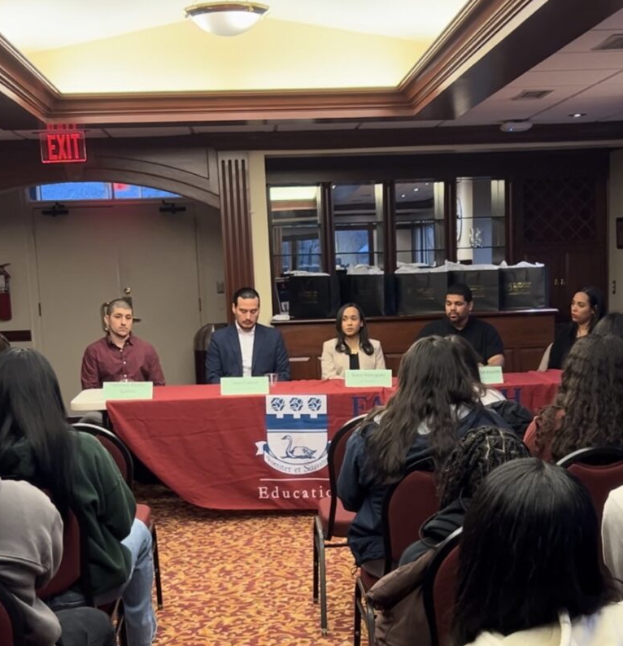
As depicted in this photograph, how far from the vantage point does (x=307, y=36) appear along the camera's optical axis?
5758 mm

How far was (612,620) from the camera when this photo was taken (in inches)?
41.9

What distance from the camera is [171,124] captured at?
19.0 ft

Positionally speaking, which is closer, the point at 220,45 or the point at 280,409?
the point at 280,409

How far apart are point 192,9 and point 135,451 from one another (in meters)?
2.25

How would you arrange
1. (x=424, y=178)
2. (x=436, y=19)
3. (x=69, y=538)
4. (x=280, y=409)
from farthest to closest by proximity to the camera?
(x=424, y=178) → (x=436, y=19) → (x=280, y=409) → (x=69, y=538)

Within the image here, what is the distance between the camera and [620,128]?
681cm

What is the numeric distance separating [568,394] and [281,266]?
538 cm

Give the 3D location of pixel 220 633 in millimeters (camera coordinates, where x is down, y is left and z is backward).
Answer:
(1169, 345, -3043)

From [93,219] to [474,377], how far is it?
6519 mm

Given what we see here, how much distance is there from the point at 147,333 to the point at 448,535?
7051 millimetres

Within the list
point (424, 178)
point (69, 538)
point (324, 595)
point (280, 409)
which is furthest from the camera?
point (424, 178)

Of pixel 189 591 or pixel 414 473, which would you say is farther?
pixel 189 591

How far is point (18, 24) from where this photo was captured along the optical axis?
4803mm

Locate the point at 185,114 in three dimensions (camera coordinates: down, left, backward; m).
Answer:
(-1.43, 0.86, -5.69)

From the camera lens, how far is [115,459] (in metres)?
3.07

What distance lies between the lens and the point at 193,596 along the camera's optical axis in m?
3.42

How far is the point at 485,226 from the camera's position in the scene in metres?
7.88

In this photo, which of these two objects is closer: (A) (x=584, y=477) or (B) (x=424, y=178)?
(A) (x=584, y=477)

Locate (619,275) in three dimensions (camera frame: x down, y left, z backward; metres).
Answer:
(-0.46, -2.95, -7.72)

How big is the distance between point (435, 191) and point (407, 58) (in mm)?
2080

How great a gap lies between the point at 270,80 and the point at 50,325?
12.5ft

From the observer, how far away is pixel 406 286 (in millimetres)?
6431
